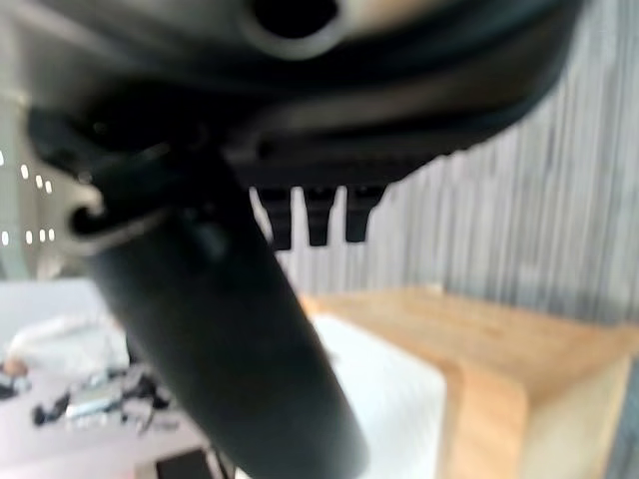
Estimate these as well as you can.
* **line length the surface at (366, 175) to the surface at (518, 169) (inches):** 25.9
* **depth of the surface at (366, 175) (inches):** 4.0
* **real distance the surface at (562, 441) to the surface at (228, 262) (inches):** 17.8
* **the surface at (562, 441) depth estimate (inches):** 13.2
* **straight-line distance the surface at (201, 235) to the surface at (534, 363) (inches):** 16.0
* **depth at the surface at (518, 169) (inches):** 24.2
